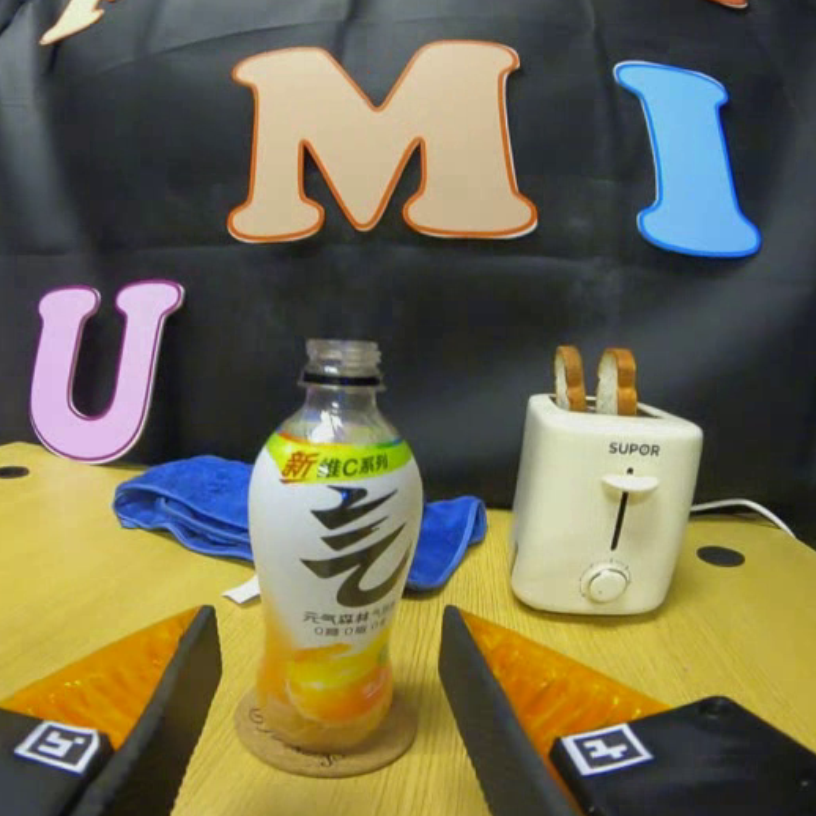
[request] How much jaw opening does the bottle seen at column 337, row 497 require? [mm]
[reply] 55 mm.
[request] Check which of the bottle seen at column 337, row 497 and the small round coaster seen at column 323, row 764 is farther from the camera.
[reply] The small round coaster.
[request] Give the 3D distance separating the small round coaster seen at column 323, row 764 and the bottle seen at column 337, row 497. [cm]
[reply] 17.2 cm.
